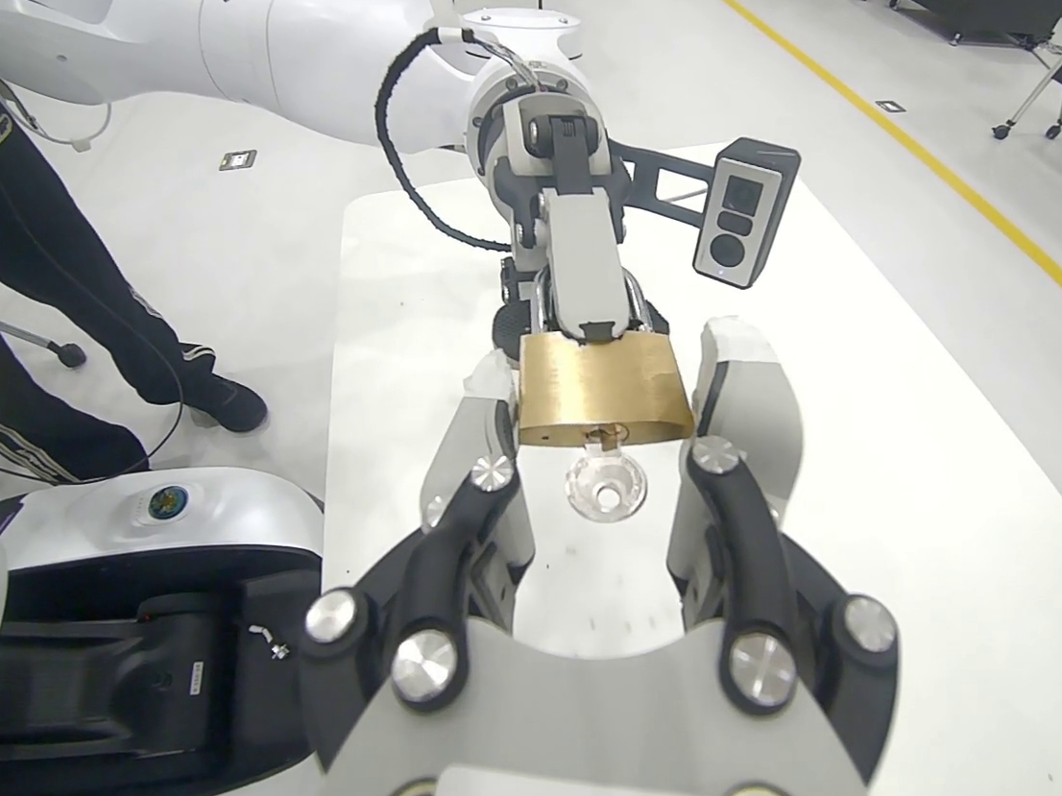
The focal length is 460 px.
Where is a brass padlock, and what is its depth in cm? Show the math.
Pixel: (599, 395)
Opposite edges: (518, 389), (682, 387)
Size in pixels = sqrt((682 - 518)^2 + (389 - 387)^2) = 164 px
Physical size: about 4.6 cm
Distance from the camera = focal length * physical size / size in pixels = 460 * 4.6 / 164 = 12.9 cm
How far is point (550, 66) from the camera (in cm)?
24.6
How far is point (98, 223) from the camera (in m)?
1.649
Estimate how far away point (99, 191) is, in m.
1.762
